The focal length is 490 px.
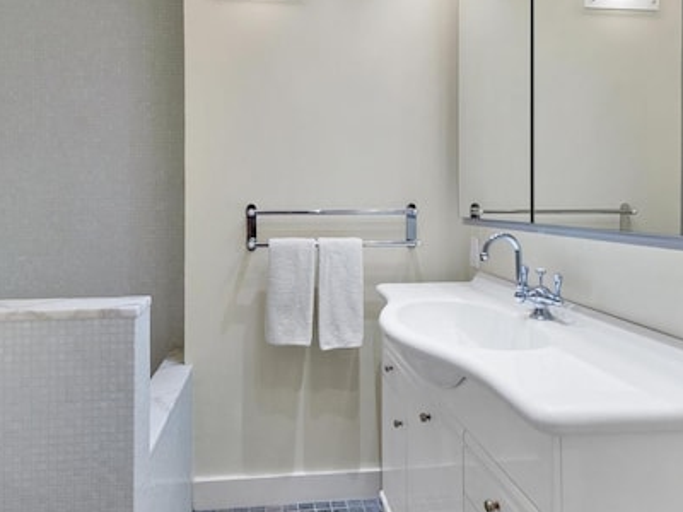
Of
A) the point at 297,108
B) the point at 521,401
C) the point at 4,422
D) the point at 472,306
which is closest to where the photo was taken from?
the point at 521,401

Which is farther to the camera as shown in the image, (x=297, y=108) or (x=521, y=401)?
(x=297, y=108)

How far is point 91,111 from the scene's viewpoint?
213 cm

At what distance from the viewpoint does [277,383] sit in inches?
80.2

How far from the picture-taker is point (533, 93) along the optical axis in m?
1.50

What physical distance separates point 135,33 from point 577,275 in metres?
2.06

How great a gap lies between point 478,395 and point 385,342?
2.80 ft

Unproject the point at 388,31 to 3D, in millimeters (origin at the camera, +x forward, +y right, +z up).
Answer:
(1994, 195, 945)

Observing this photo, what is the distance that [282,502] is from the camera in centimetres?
205

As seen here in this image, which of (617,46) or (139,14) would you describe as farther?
(139,14)

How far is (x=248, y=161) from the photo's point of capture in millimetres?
1944

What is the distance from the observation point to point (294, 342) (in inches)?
75.2

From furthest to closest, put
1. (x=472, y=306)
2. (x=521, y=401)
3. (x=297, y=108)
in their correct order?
(x=297, y=108) > (x=472, y=306) > (x=521, y=401)

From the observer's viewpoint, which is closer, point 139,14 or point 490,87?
point 490,87

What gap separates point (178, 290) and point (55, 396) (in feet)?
3.96

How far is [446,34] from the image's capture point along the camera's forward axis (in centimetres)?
204

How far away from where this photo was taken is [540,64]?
145 centimetres

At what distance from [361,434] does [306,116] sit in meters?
1.34

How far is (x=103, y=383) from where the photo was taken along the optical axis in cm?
110

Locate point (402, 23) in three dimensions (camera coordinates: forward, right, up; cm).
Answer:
(200, 25, 98)

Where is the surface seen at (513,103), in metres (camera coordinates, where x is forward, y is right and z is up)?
(1.61, 0.56, 0.51)

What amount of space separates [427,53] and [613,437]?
1.68 meters

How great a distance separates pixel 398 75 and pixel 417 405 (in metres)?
1.32
